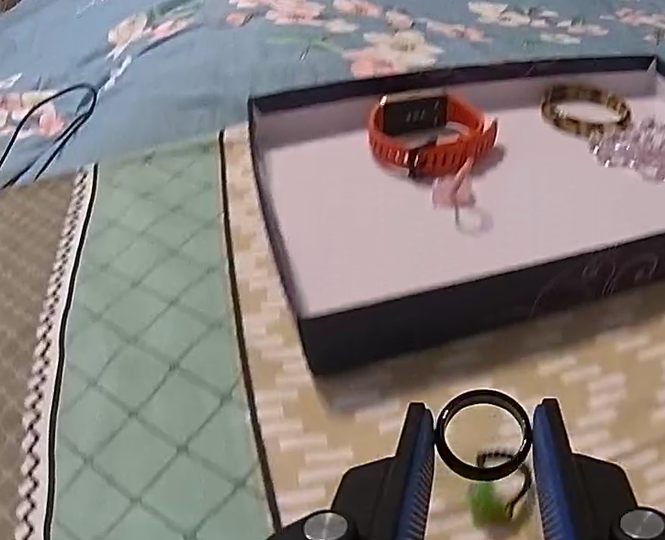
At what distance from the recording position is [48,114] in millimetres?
722

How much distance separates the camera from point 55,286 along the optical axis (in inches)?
10.34

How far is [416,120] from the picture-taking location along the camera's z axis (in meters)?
0.326

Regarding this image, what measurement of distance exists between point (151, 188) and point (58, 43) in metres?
0.793

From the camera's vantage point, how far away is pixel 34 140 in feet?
2.152

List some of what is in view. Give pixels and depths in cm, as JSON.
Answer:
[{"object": "patterned bedspread", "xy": [659, 382], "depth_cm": 18.4}]

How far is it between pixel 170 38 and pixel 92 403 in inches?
22.69

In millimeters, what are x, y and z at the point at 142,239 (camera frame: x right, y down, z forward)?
(-100, -16, 283)

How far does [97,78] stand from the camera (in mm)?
713

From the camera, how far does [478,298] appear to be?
0.199 m

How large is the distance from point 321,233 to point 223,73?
1.173 feet

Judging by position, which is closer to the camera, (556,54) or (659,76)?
(659,76)

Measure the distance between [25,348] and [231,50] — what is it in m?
0.447

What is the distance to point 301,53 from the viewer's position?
0.570 meters

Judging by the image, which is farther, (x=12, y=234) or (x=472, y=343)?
(x=12, y=234)

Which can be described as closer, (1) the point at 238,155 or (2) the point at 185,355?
(2) the point at 185,355

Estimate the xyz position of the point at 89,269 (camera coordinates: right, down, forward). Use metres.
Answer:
(-0.125, 0.000, 0.268)

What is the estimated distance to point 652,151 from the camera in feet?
0.933
